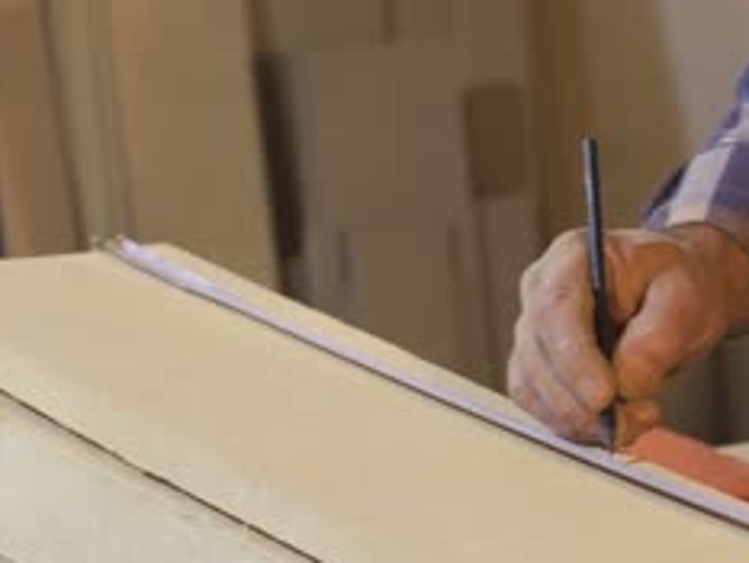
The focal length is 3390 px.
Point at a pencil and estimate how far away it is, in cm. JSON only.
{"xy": [599, 281], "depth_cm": 147.0}
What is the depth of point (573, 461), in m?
1.441
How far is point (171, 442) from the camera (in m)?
1.431
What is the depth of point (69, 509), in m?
1.492
